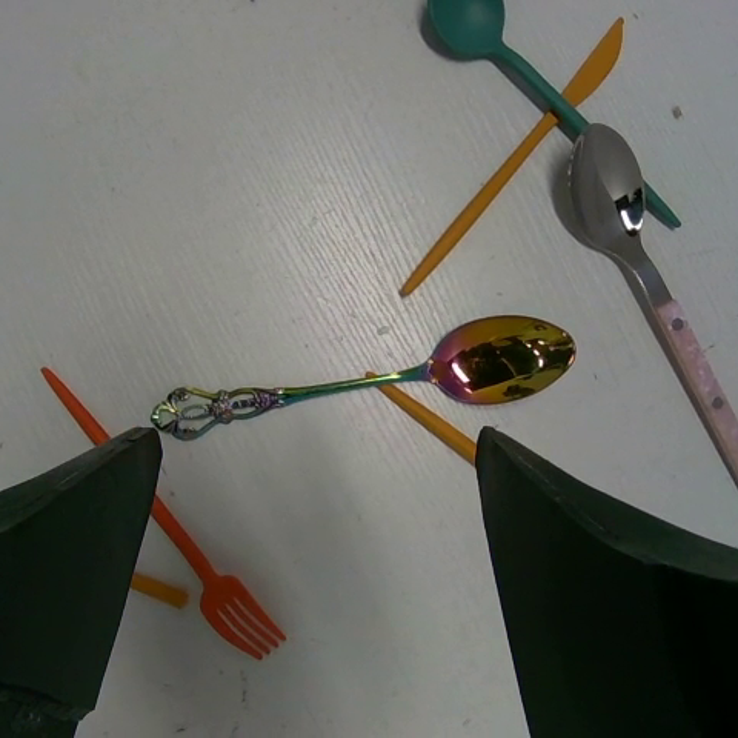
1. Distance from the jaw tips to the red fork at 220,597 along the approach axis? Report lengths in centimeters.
1.8
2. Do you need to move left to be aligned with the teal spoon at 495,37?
no
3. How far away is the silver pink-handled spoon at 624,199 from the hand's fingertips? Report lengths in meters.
0.235
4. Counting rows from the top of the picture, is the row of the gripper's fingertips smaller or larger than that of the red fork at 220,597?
smaller
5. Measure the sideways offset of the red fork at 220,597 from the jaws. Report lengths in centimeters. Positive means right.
-5.1
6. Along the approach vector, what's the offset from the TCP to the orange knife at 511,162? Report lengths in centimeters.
20.2
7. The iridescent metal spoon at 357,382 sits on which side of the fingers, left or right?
right
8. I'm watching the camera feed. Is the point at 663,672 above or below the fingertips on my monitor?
below
